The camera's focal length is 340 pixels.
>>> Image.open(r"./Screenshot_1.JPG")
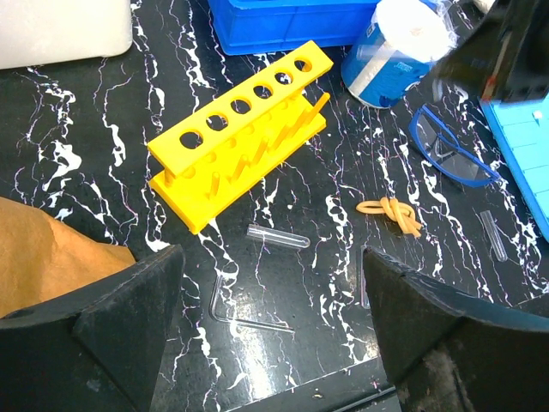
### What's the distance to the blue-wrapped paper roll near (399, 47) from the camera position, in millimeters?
407

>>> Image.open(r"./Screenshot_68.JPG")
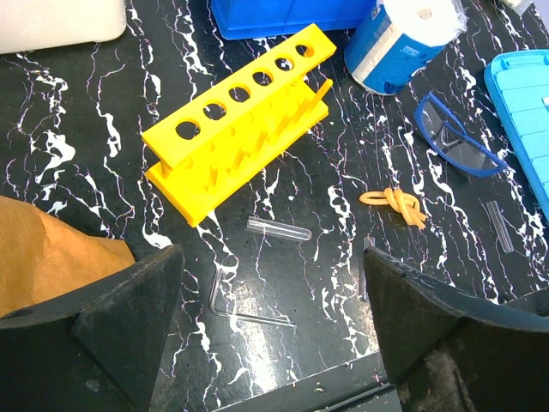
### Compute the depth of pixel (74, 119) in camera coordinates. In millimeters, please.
357

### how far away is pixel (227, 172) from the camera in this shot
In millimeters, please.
375

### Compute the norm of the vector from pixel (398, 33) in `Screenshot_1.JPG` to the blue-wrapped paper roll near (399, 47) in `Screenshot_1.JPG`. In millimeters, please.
22

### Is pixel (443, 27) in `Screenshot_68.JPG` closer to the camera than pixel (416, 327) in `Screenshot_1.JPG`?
no

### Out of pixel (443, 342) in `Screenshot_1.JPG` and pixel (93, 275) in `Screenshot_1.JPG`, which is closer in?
pixel (443, 342) in `Screenshot_1.JPG`

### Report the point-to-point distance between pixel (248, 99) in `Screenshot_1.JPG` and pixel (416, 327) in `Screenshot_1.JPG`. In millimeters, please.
293

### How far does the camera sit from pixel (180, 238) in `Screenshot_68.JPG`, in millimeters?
355

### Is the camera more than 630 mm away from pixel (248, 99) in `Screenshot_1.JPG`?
no

